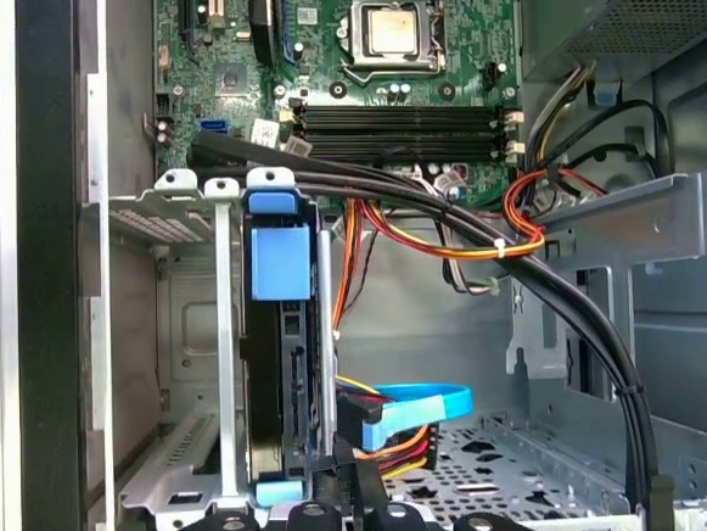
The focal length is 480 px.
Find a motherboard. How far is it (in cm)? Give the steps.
Location: (397, 79)
Opposite edges: (156, 97), (516, 97)
Span in the image = 516 - 156 = 360 px
Actual span ~ 24.0 cm
Depth = focal length * actual span / span in the image = 480 * 24.0 / 360 = 32.0 cm
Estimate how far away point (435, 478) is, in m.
0.24
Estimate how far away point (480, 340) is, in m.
0.34
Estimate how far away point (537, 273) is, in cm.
23.9
